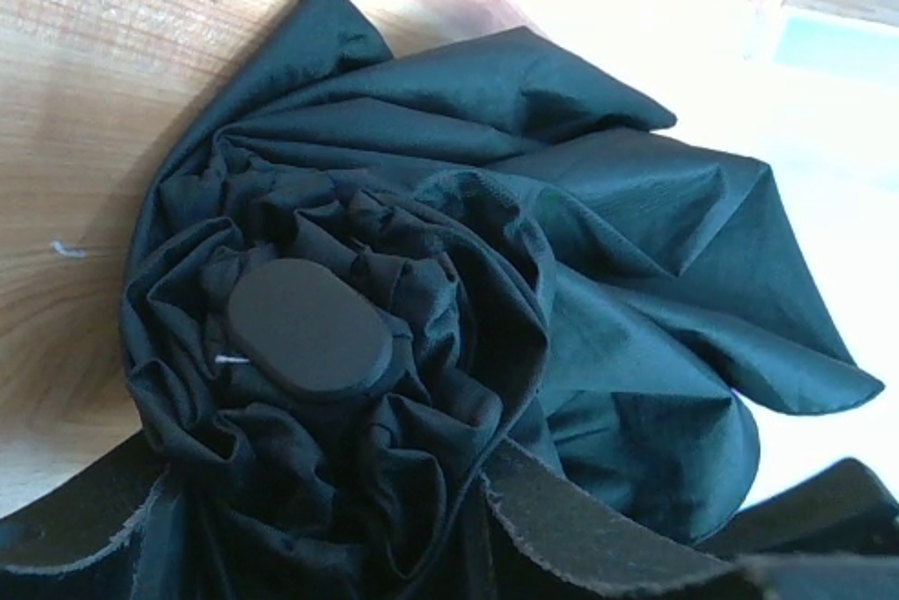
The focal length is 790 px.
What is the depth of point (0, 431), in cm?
12.0
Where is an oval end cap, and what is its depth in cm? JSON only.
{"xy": [310, 325], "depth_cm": 10.5}
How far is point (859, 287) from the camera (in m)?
0.515
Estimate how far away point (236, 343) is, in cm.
10.6
